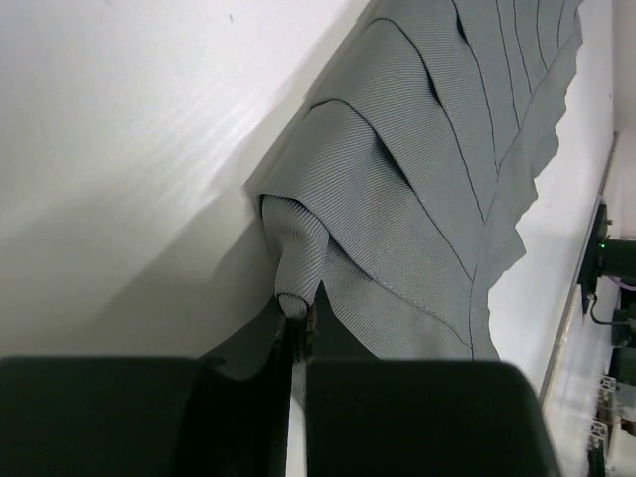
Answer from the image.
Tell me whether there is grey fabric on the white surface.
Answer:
Yes, there is.
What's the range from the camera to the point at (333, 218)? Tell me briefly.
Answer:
13.6 cm, roughly.
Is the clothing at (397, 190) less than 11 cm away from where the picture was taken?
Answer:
no
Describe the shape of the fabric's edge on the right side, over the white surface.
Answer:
It is jagged and wavy, with uneven scalloped points.
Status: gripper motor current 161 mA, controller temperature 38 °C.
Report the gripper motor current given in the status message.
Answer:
161 mA
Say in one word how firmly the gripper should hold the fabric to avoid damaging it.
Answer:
Gently
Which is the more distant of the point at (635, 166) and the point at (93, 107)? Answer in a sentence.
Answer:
That's the point at (635, 166).
